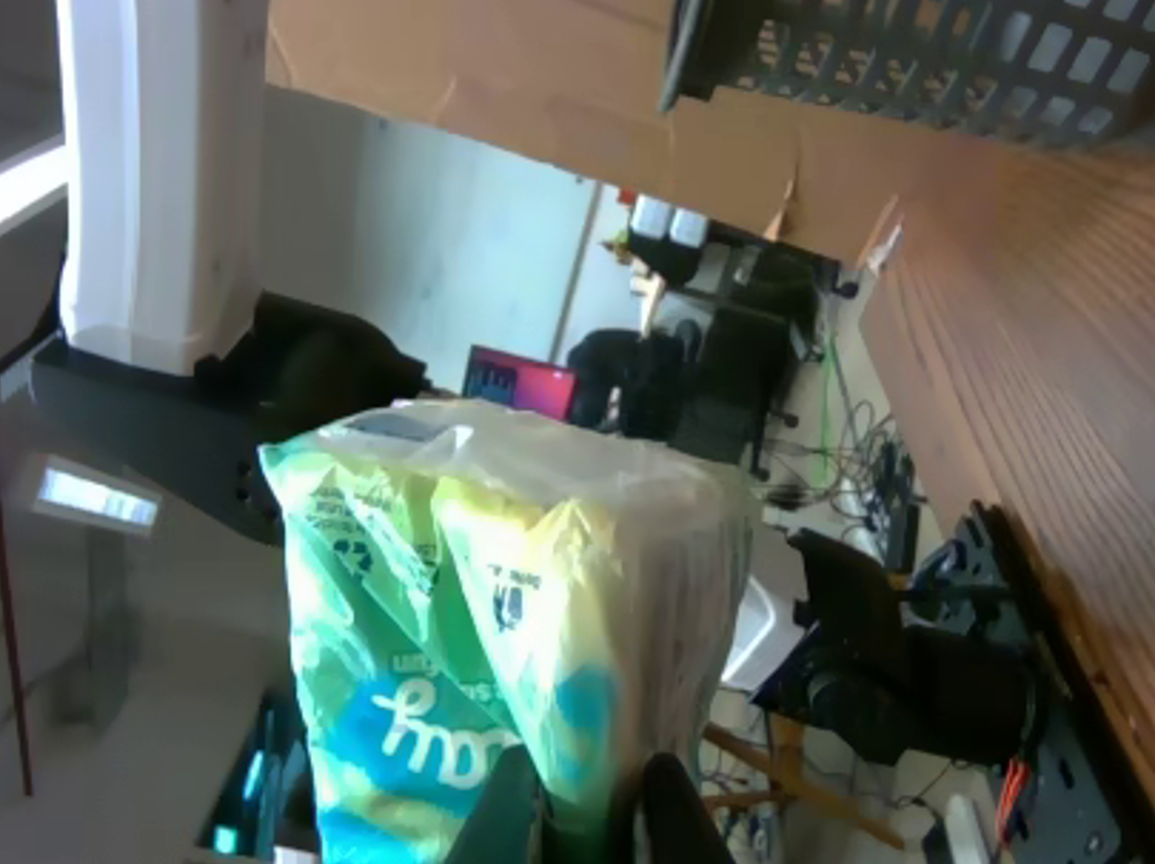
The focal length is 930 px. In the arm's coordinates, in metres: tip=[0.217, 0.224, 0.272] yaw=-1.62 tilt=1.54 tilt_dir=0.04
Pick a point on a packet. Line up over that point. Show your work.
Packet: at (486, 623)
Going straight down, the gripper lands at: (620, 800)
Offset right in the image ≈ 0.017 m, after correcting for the viewing angle (in raw pixels, the point is left of the landing spot)
Offset up in the image ≈ 0.002 m
Image right, in the arm's axes = (cos(yaw), sin(yaw)) = (cos(-1.62), sin(-1.62)) = (-0.049, -0.999)
Image up, in the arm's axes = (-sin(yaw), cos(yaw)) = (0.999, -0.049)
Move = offset right · image right + offset up · image up = 0.017 · (-0.049, -0.999) + 0.002 · (0.999, -0.049) = (0.001, -0.017) m
New position = tip + move = (0.217, 0.224) + (0.001, -0.017) = (0.218, 0.207) m
Distance to move = √(0.001² + (-0.017)²) = 0.017 m
Lined up before the move (within 0.02 m)? 0.017 < 0.02, so yes
